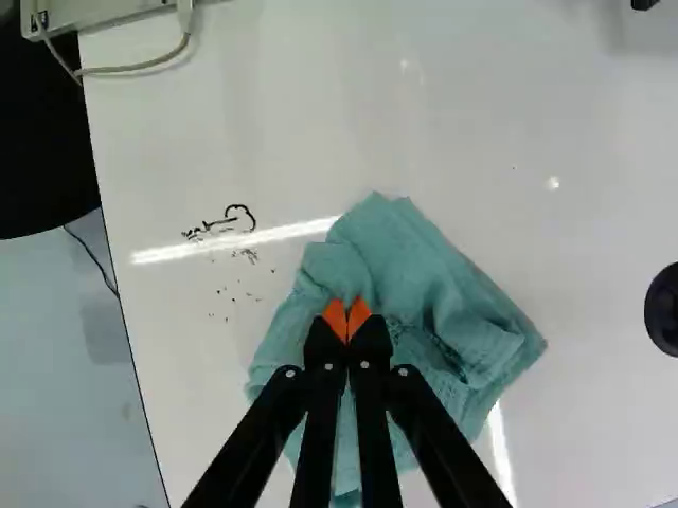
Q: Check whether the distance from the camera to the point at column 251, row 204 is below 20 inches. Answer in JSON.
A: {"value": true}
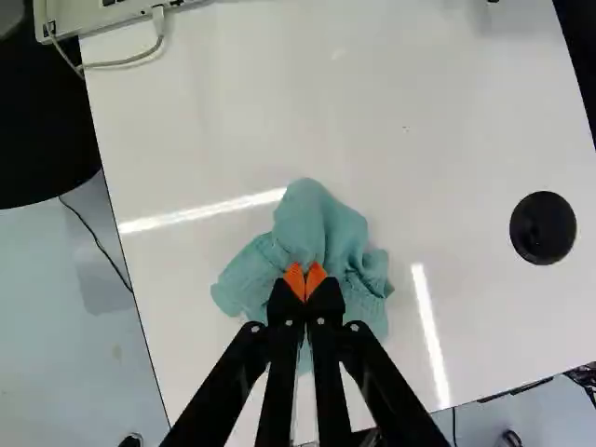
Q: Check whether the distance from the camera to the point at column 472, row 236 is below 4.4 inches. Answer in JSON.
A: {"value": false}
